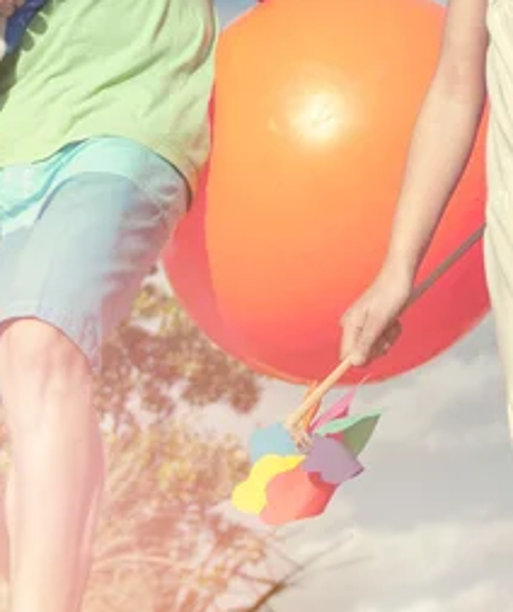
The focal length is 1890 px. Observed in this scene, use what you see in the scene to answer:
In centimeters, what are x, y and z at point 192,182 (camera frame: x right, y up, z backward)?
(-13, 26, -397)

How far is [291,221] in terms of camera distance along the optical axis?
12.8 feet

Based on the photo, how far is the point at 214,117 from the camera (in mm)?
4011

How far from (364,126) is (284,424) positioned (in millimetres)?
803

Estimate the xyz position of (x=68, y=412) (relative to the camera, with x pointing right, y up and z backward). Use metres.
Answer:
(-0.36, -0.20, -3.66)

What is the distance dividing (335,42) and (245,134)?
28 cm

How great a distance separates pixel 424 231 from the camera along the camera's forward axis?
297 cm

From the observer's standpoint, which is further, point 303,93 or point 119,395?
point 119,395

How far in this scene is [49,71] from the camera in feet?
12.9

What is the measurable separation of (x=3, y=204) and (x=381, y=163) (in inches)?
31.3

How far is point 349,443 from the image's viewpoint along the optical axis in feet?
11.1

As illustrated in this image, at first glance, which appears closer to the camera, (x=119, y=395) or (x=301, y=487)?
(x=301, y=487)

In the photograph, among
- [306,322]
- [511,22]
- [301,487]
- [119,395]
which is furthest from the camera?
[119,395]

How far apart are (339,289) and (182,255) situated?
0.40 metres

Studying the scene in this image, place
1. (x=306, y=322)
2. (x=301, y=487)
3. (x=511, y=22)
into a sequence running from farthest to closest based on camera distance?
(x=306, y=322)
(x=301, y=487)
(x=511, y=22)

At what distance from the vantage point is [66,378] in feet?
12.0

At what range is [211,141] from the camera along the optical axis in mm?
3991

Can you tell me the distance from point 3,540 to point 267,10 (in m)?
1.31

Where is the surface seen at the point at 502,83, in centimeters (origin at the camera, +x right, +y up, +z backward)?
(37, 34, -286)

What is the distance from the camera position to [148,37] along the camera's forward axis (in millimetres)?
3942

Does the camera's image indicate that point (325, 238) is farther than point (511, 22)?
Yes

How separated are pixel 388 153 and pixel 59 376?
32.4 inches

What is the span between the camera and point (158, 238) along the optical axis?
12.7ft
